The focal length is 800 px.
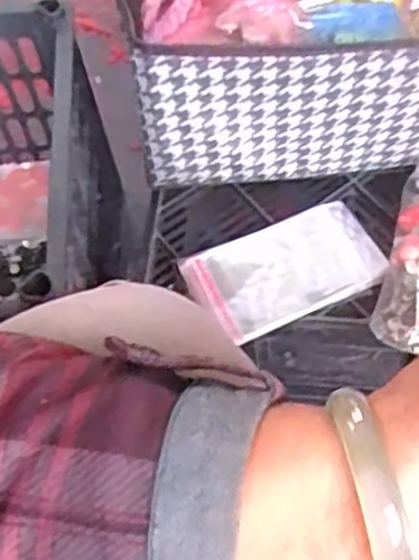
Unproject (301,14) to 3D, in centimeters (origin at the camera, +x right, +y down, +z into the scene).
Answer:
(8.6, -24.1, 74.4)

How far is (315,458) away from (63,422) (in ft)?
0.287

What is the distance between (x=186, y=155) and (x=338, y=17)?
0.185m

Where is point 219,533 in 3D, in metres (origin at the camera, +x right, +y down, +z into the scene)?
(0.003, 0.082, 0.253)

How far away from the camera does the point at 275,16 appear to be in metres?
0.757

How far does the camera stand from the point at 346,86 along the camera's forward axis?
62.9 centimetres

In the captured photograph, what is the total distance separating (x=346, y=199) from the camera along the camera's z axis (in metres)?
0.770

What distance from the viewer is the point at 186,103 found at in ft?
2.141

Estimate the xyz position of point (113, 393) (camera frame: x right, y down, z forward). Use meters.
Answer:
(-0.033, 0.040, 0.284)

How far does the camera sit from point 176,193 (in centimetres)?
76.8

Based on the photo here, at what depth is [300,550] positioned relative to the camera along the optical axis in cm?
25.9

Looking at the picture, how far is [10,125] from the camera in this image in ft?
3.047

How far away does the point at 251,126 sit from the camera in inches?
26.67

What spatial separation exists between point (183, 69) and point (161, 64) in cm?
1.6

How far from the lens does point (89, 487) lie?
263 mm

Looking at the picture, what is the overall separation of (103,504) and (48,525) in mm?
20

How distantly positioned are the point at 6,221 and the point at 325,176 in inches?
15.16
